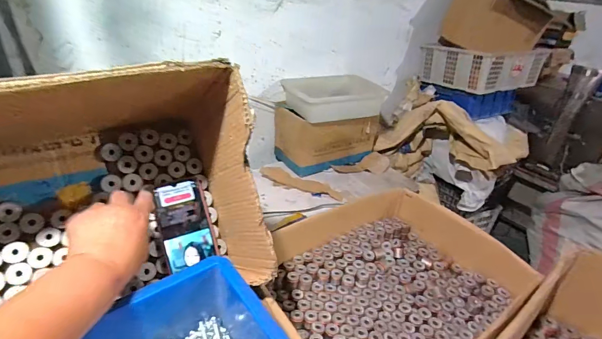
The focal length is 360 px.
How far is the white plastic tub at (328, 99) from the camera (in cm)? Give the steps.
Edges: (285, 102), (388, 95)
Actual span: about 38.1 cm
Apparent span = sqrt((388 - 285)^2 + (102 - 95)^2) = 103 px
Depth = focal length * actual span / apparent span = 360 * 38.1 / 103 = 133.2 cm
